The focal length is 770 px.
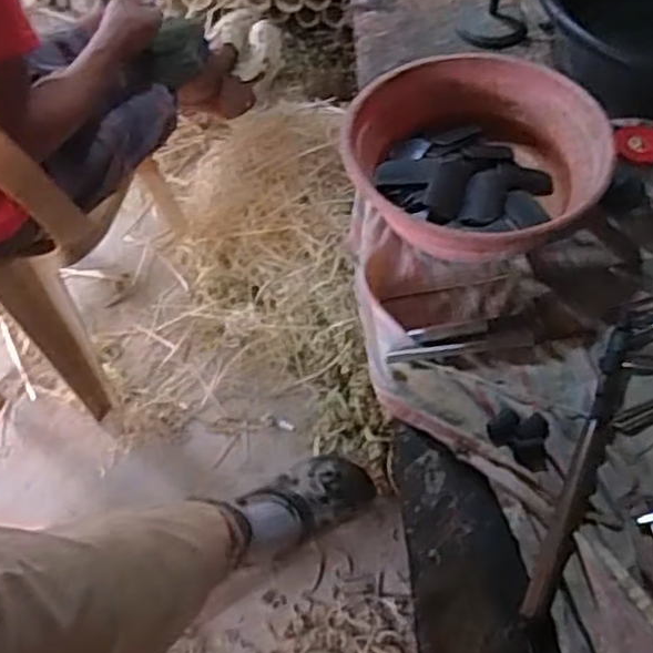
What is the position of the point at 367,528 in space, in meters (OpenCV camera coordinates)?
(0.068, 0.329, 1.269)

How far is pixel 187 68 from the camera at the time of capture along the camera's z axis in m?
1.33

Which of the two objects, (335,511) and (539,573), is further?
(335,511)

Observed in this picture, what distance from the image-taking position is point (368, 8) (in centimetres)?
125.2

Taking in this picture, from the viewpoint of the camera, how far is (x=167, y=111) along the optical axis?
4.247ft

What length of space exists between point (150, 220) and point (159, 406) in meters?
0.50

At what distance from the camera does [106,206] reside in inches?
48.36

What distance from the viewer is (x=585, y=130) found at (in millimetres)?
915

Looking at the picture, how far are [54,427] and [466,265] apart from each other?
0.89 m

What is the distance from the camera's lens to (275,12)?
1.91m

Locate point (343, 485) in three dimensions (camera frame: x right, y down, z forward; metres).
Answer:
(0.026, 0.243, 1.194)

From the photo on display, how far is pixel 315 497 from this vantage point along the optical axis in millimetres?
1181

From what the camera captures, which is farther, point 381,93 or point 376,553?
point 376,553

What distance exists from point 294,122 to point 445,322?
69.2 centimetres

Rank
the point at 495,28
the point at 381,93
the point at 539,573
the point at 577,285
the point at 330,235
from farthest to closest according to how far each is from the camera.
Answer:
the point at 330,235 → the point at 495,28 → the point at 381,93 → the point at 577,285 → the point at 539,573

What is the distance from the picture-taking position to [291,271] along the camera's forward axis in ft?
4.74

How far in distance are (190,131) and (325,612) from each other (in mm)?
1112

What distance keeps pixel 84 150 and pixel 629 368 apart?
0.82 m

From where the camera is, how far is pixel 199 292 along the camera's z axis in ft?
5.12

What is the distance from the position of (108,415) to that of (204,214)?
0.43 m

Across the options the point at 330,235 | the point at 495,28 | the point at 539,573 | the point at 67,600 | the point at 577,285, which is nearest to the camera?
the point at 67,600

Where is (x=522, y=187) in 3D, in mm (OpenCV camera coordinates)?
(254, -179, 976)

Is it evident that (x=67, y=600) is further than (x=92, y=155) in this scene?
No
